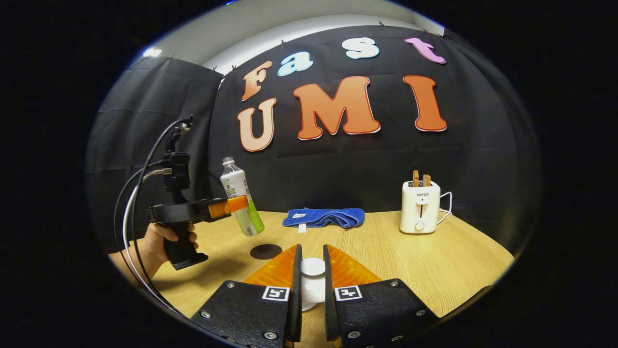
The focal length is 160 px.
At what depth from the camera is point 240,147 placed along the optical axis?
33.39 inches

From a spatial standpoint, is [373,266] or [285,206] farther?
[285,206]

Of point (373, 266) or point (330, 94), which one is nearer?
point (373, 266)

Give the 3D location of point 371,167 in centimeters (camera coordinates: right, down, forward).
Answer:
(24.6, -4.8, 58.6)

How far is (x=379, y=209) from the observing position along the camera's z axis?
1.991 feet

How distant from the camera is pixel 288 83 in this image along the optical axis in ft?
2.303

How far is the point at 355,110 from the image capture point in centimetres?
57.0

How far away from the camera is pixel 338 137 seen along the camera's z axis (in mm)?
620

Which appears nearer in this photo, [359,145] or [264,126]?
[359,145]

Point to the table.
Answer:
(434, 261)

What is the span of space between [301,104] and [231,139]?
52.0 centimetres

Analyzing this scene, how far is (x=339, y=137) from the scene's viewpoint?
0.620m

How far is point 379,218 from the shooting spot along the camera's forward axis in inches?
21.75

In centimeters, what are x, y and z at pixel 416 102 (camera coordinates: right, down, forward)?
(42.5, -34.2, 43.4)

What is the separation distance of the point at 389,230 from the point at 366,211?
0.205 meters

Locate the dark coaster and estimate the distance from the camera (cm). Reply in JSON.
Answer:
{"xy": [265, 251], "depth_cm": 37.8}

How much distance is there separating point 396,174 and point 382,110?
29.7 centimetres

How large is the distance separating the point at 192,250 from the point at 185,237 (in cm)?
3.1

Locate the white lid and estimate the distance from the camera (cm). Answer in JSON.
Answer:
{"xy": [313, 266], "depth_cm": 10.9}

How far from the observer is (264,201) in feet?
2.694
